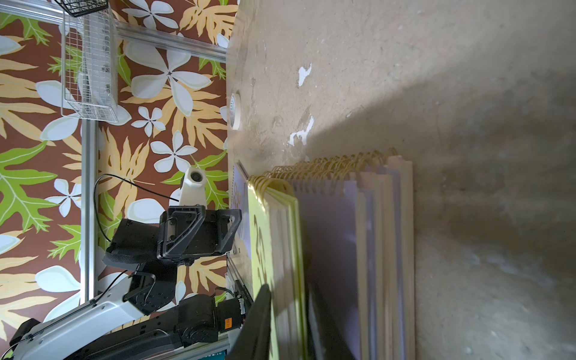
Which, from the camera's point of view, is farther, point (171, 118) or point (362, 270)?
point (171, 118)

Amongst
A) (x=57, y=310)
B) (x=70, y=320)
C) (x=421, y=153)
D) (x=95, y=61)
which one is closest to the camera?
(x=421, y=153)

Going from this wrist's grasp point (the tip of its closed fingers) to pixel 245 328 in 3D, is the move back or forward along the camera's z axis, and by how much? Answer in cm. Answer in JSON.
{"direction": "back", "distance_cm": 2.8}

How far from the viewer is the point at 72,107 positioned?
596 millimetres

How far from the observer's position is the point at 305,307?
83 millimetres

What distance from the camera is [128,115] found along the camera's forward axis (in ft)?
2.208

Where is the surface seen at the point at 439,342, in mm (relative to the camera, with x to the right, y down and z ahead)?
(86, 86, 114)

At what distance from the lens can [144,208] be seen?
0.686 metres

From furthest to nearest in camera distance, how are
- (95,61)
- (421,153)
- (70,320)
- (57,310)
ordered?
(57,310) → (95,61) → (70,320) → (421,153)

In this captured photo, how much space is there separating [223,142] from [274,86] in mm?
533

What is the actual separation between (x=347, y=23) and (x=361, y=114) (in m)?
0.078

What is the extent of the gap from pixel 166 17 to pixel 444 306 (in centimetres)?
88.4

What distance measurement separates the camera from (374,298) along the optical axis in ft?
0.330

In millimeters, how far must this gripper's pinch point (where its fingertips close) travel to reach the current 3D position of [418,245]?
86

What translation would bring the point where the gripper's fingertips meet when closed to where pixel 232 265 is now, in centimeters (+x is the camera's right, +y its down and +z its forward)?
(-19.0, 22.8, 60.9)

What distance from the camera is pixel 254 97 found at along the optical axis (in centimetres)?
42.8

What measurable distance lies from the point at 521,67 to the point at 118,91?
0.901 m

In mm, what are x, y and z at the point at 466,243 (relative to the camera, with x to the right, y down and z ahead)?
(90, 30, 101)

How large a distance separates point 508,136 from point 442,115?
0.029 metres

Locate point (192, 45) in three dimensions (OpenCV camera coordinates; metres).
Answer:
(-0.346, -0.457, 0.738)

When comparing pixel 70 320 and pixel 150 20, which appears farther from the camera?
pixel 150 20

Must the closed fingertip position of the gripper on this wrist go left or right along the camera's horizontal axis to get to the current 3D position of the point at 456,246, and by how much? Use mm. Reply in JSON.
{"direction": "right", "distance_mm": 88}

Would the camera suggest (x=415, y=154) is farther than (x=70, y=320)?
No

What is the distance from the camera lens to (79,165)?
2.016ft

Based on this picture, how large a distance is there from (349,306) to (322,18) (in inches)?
9.35

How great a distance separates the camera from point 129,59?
2.226ft

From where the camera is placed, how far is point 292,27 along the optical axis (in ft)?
0.876
